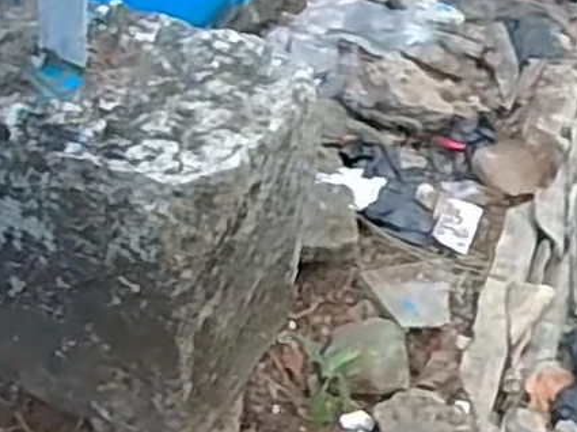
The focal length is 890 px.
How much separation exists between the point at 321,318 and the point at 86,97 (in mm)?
391

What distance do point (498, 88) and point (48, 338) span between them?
0.772 m

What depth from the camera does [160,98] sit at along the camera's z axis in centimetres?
66.4

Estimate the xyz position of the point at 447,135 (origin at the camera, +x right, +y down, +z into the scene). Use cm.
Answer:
(20.4, -10.4, 115.0)

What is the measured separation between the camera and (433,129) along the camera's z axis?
1.140m

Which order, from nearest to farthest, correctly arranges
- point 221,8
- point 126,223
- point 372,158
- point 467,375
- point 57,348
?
1. point 126,223
2. point 57,348
3. point 467,375
4. point 372,158
5. point 221,8

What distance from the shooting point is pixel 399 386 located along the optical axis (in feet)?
2.862

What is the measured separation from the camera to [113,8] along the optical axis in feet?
2.518

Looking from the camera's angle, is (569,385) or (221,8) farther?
(221,8)

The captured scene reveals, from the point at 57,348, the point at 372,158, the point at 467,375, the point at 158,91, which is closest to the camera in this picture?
the point at 158,91

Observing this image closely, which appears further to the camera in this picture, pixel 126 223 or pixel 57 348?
pixel 57 348

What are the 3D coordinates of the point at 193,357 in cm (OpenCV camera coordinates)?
(-7.3, 10.9, 67.9)

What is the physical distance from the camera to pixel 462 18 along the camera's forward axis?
135.9 centimetres

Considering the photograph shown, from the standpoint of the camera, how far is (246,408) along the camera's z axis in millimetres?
838

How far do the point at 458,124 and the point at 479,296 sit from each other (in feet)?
0.828

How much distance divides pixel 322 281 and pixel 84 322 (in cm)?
33.0

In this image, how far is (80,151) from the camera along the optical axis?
1.989 feet

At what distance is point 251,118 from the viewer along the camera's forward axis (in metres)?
0.650

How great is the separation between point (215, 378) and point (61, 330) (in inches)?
5.21

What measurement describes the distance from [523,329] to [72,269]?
55.4 centimetres

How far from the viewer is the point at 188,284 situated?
620 mm

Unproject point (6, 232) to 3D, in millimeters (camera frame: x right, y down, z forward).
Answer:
(-217, 13, 681)
